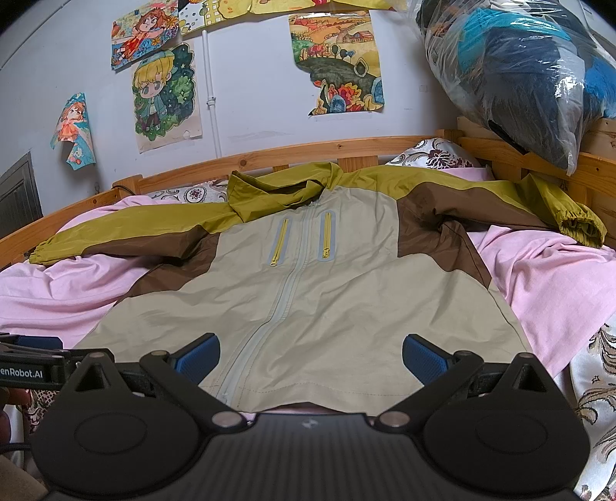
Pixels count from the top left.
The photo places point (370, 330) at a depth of 11 in.
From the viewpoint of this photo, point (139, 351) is 11 in away.
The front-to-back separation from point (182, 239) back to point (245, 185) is 4 in.
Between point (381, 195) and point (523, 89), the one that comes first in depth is point (523, 89).
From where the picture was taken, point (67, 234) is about 18 in away.
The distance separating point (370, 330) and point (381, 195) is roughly 14 in.
